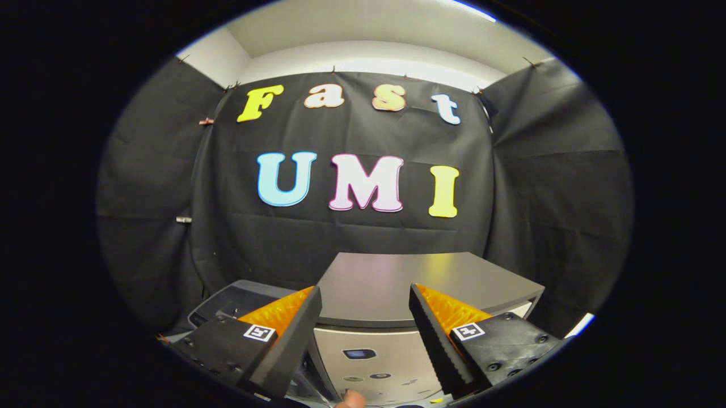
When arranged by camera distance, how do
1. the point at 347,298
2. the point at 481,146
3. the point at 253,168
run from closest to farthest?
the point at 347,298 < the point at 253,168 < the point at 481,146

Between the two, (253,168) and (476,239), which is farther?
(476,239)

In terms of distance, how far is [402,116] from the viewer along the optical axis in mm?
923

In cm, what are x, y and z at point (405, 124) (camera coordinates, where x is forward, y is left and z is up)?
(92.3, -21.4, 55.8)

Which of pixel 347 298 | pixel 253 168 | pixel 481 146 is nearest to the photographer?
pixel 347 298

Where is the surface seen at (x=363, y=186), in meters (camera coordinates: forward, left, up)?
(0.907, 0.019, 0.140)

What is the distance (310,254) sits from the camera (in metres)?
0.876

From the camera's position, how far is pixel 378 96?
35.70 inches

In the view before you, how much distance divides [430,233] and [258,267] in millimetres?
941

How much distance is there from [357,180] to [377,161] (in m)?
0.155

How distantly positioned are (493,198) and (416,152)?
0.561 meters

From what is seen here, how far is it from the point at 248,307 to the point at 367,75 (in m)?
1.537

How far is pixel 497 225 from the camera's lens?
0.888 metres

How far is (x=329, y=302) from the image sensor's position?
22.8 cm

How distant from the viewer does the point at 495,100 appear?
0.757 metres

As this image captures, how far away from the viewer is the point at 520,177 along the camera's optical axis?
29.09 inches

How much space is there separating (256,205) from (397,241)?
2.496 ft

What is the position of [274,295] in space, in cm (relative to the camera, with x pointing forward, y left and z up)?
(48.8, 29.9, -31.0)

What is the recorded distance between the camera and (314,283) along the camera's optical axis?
0.873 metres

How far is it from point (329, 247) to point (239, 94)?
136.2cm

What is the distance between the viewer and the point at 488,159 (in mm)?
914
